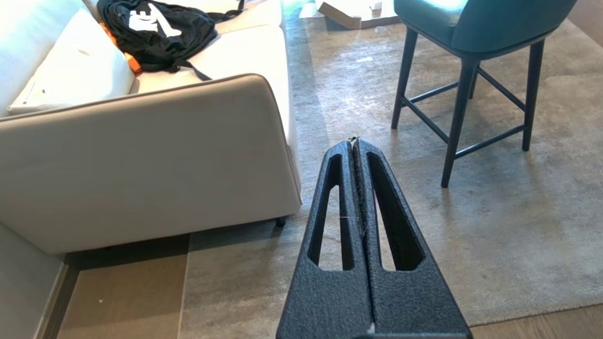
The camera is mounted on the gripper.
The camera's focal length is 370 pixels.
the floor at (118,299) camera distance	4 ft.
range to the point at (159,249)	5 ft.
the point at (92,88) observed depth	4 ft.
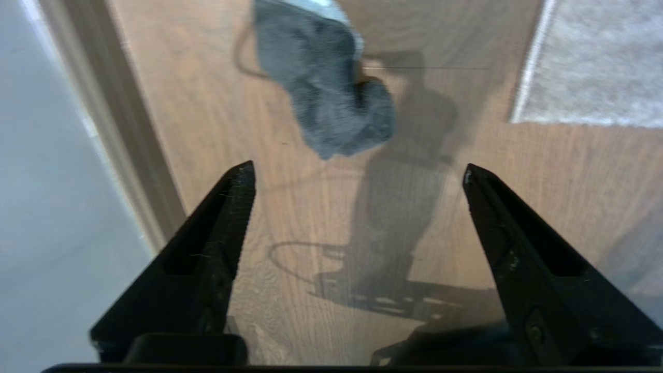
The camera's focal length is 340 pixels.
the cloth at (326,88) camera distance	1 ft.
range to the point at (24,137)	1 ft.
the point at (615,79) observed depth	1 ft.
